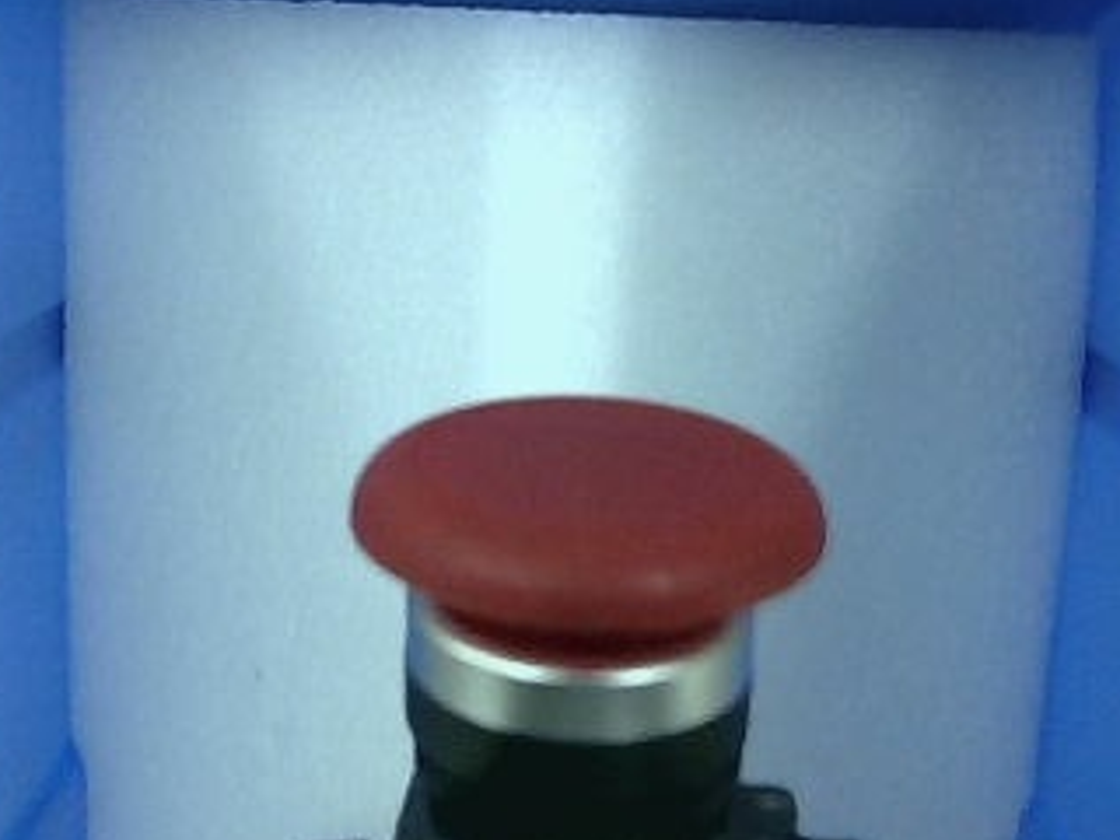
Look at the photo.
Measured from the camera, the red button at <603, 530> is 14 centimeters away.
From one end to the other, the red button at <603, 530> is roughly 4 centimeters.
